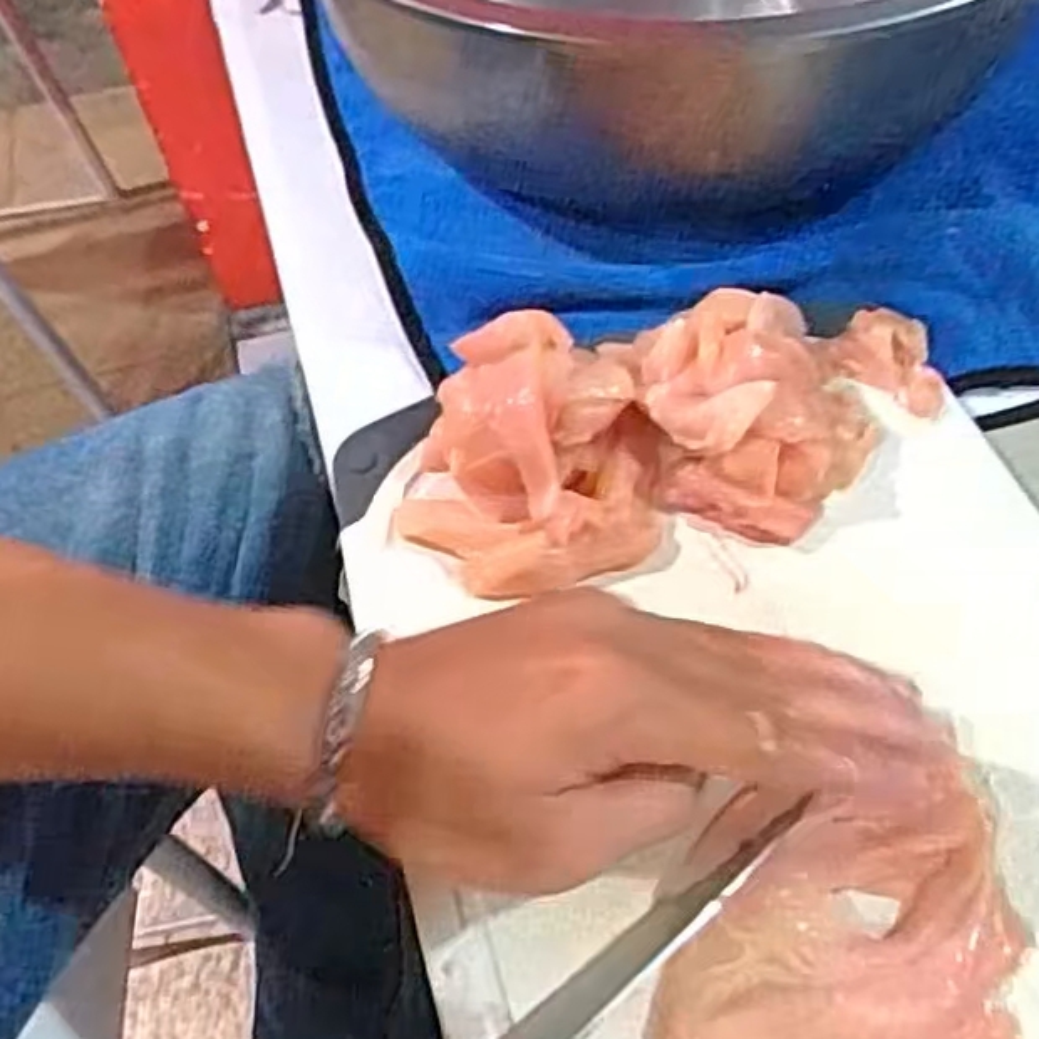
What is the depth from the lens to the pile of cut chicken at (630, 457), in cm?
37.7
